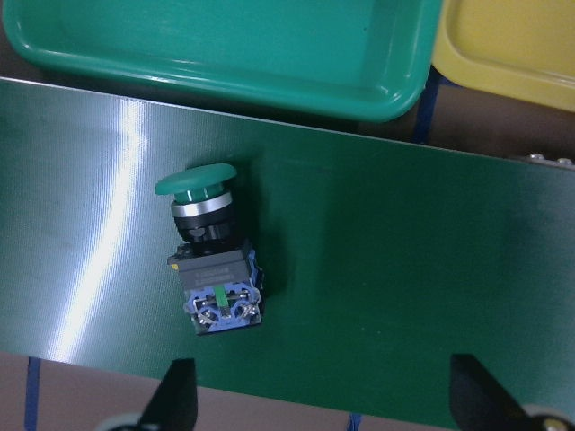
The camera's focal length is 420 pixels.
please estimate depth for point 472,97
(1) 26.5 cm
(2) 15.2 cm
(1)
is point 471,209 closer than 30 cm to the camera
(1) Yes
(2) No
(1)
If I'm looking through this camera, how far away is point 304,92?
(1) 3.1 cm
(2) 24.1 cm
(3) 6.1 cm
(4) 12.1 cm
(2)
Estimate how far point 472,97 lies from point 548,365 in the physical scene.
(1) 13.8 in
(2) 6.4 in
(2)
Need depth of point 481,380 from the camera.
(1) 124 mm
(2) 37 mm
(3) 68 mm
(1)
